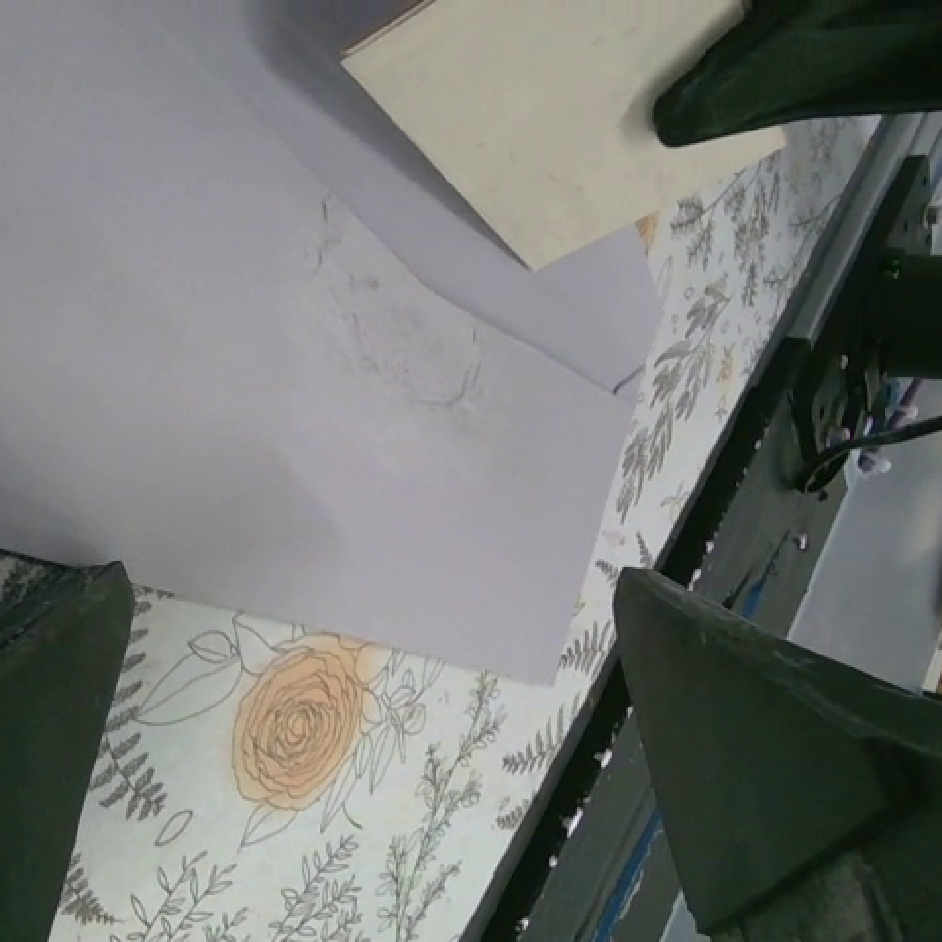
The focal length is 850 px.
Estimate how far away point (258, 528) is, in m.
0.176
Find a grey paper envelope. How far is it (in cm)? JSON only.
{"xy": [142, 373], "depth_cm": 15.1}
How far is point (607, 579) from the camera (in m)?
0.291
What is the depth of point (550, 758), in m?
0.281
